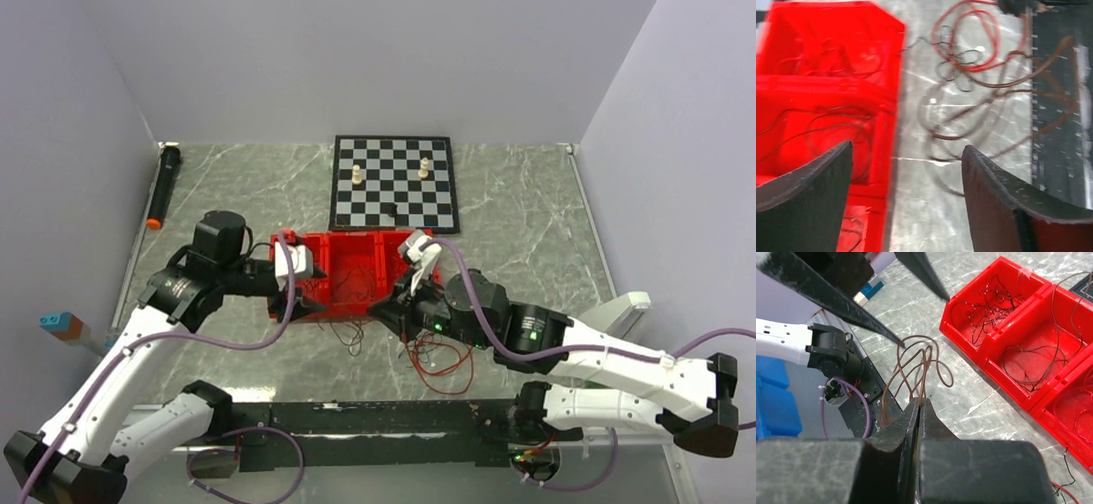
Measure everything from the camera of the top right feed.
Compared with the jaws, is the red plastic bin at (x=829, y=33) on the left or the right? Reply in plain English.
For alignment with the red plastic bin at (x=829, y=33), the direction of travel is left.
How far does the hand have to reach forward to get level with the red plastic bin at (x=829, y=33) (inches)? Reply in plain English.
The gripper's remaining advance to be level with the red plastic bin at (x=829, y=33) is 11.3 inches.
